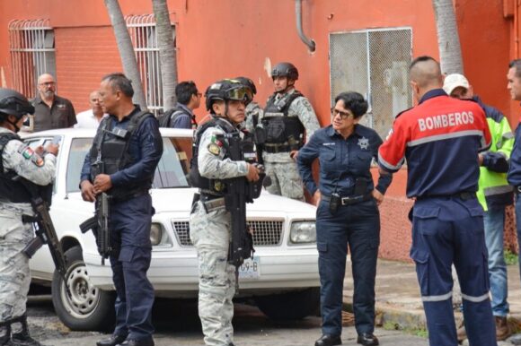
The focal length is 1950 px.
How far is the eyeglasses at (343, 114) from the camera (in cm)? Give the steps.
Endpoints: (331, 114), (352, 113)
True span ≈ 15.2 cm
Apparent span = √((352 - 331)² + (114 - 113)²) = 21 px
Depth = focal length × true span / apparent span = 1950 × 15.2 / 21 = 1411.4 cm
